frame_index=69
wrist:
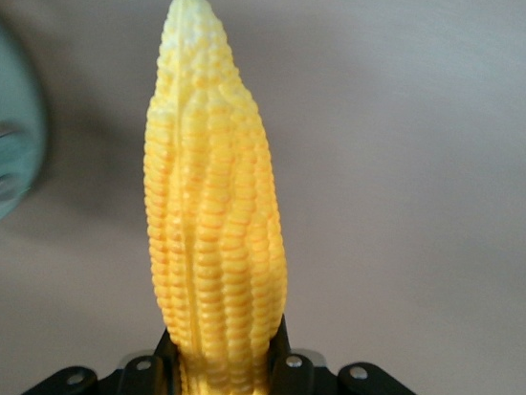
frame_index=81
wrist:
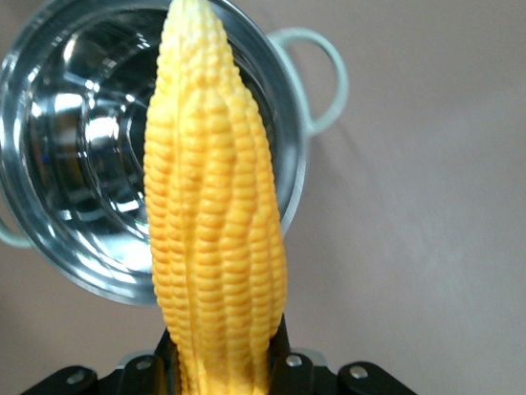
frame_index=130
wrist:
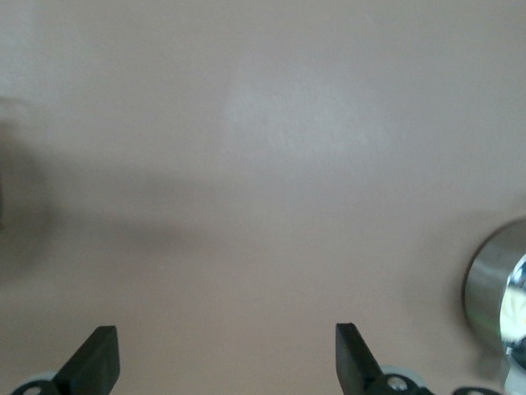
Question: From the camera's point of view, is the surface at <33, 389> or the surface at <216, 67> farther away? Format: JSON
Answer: {"value": "surface at <216, 67>"}

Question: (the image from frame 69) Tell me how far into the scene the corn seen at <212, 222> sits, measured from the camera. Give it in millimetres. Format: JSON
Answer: {"value_mm": 115}

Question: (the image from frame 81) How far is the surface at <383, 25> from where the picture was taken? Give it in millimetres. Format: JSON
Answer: {"value_mm": 348}

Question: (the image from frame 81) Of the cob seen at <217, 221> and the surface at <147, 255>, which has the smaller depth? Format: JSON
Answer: {"value": "cob seen at <217, 221>"}

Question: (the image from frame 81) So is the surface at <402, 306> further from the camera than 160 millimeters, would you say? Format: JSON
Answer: {"value": true}

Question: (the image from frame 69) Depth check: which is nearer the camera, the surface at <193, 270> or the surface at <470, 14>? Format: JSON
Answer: {"value": "surface at <193, 270>"}

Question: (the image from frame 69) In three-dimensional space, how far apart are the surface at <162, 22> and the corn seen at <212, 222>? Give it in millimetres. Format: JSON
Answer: {"value_mm": 270}

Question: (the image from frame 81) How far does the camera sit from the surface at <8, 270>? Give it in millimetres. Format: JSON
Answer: {"value_mm": 434}

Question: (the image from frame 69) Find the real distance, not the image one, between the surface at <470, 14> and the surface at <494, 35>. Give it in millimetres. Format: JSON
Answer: {"value_mm": 25}

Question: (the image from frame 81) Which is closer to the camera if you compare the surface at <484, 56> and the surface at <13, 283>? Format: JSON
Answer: {"value": "surface at <484, 56>"}

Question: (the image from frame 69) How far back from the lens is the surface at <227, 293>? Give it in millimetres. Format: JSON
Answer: {"value_mm": 118}

